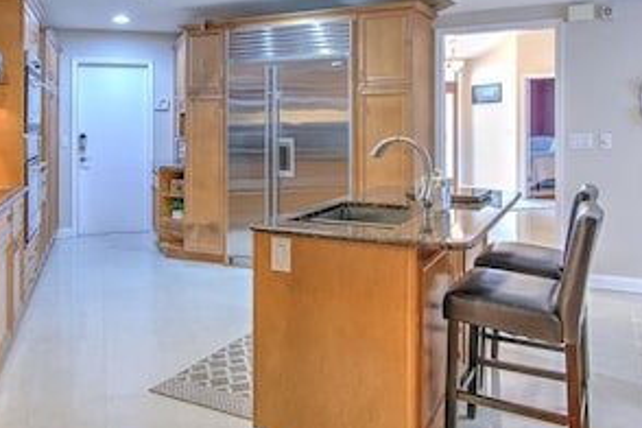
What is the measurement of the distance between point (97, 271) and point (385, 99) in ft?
9.99

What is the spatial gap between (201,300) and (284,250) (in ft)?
8.19

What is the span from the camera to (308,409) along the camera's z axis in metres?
2.43

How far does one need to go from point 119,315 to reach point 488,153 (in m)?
7.80

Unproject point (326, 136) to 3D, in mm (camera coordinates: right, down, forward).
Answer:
(40, -707, 5283)

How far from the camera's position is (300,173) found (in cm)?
545

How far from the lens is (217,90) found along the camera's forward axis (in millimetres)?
5645

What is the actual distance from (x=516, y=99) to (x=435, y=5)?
16.4 ft

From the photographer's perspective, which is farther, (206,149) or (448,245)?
(206,149)

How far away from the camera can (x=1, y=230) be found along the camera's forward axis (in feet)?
10.5

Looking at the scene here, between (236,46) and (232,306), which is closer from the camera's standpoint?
(232,306)

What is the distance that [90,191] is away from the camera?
7.13 m

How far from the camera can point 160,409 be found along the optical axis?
9.55 feet

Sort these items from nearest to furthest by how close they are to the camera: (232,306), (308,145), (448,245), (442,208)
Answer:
(448,245), (442,208), (232,306), (308,145)

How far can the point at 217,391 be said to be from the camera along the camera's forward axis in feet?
10.2

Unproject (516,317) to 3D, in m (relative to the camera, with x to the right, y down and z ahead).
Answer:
(0.71, 0.36, 2.29)

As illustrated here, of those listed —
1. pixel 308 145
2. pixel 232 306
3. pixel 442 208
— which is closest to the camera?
pixel 442 208

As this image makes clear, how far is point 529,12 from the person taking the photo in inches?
197

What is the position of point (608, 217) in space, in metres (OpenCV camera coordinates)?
(2.37, 0.00, 5.12)

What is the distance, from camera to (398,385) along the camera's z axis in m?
2.24

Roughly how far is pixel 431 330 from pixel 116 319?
261 cm

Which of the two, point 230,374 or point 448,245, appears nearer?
point 448,245

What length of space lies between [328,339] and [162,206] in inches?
174
